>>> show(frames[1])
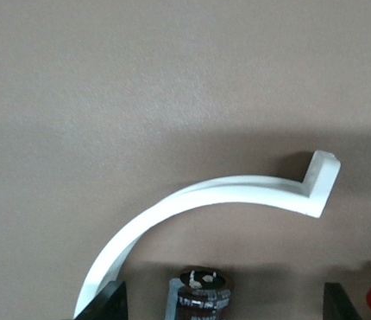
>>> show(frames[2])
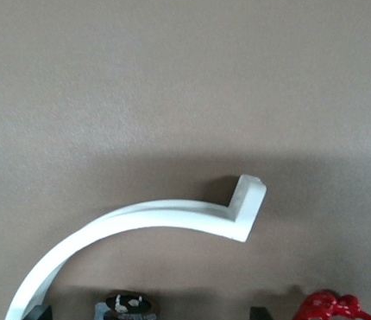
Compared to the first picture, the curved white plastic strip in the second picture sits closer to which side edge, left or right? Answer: Left.
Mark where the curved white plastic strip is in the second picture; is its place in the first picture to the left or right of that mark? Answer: Right.
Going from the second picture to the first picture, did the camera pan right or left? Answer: Left.
